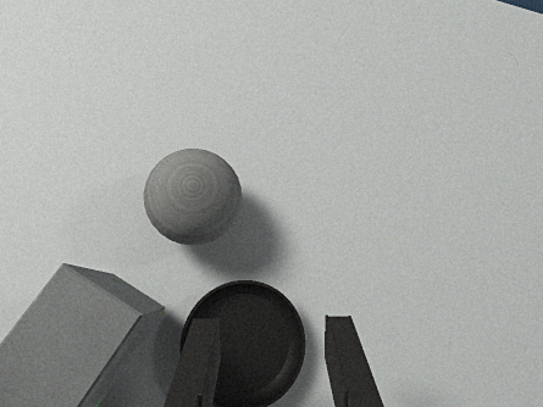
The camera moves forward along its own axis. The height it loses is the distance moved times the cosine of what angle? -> about 14°
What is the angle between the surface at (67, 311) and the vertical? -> about 90°
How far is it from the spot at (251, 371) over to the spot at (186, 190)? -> about 90 mm
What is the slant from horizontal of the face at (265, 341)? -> about 0°
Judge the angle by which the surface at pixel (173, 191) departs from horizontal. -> about 22°
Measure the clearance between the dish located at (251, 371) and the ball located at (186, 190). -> about 21 mm
